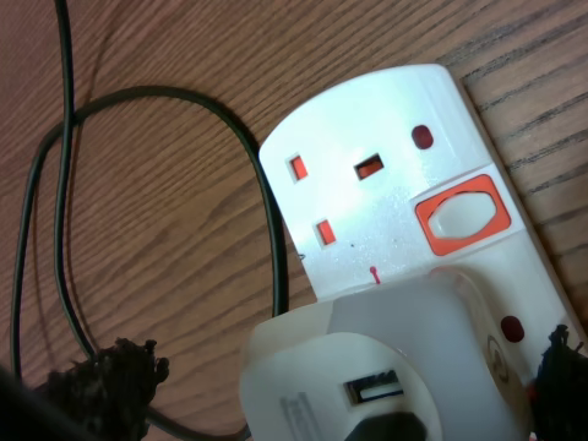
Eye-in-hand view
measured depth of the white adapter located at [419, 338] (cm): 8
gripper-frame vertical shift to the white adapter (cm; use signs: + is up): 2
required lateral move for the white adapter: right
